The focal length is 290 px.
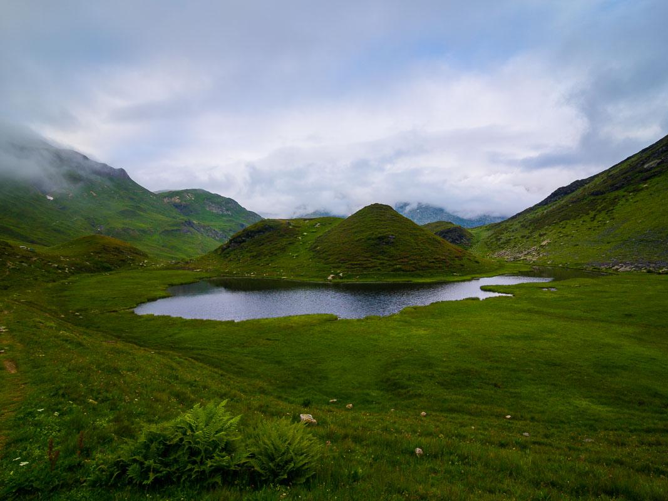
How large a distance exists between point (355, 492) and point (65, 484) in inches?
343

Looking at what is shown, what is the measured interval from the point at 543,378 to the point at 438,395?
11.0m

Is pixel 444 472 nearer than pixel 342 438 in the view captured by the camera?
Yes

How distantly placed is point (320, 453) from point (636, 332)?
51.9 metres

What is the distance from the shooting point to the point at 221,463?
881cm

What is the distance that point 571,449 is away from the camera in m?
15.6

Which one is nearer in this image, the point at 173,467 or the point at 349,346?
the point at 173,467

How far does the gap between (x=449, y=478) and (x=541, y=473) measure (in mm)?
4043

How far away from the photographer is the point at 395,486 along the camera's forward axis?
9558mm

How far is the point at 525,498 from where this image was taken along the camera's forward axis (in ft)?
30.4

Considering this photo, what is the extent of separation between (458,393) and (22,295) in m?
96.4

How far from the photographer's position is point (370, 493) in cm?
896

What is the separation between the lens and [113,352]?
3192 centimetres

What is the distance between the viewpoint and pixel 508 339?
38472mm

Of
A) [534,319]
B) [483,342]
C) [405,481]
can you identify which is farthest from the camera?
[534,319]

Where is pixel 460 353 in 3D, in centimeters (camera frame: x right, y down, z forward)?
(1527, 1252, 3430)

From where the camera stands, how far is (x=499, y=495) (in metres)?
9.41

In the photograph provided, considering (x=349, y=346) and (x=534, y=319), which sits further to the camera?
(x=534, y=319)

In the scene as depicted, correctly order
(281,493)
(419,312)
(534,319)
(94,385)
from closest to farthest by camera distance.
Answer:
(281,493)
(94,385)
(534,319)
(419,312)

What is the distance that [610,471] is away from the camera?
38.2 ft

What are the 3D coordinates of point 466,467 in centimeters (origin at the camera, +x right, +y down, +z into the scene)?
(549, 901, 1178)

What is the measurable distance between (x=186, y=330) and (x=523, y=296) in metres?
74.6

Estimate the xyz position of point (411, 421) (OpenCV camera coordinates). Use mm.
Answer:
(5360, 11728, 19631)
